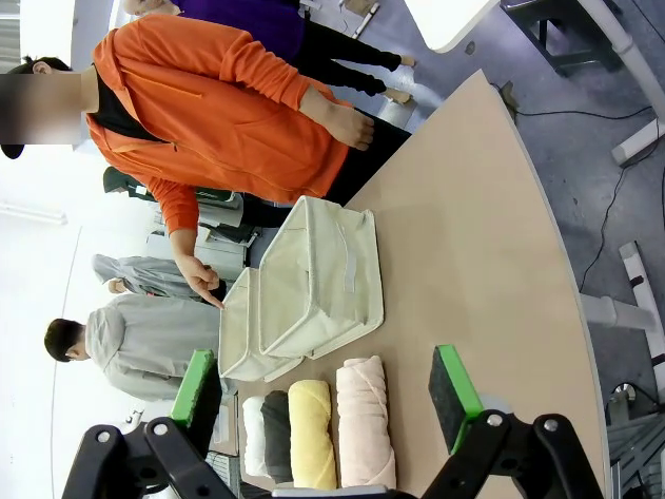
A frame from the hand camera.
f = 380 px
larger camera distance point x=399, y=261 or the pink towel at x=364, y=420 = point x=399, y=261
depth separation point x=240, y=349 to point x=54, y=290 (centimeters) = 321.9
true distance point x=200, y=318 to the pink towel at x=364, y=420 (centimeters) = 130.1
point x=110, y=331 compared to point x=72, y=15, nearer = point x=110, y=331
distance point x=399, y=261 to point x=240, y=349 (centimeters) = 63.1
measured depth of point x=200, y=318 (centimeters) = 163.5
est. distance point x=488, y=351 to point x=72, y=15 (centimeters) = 392.3
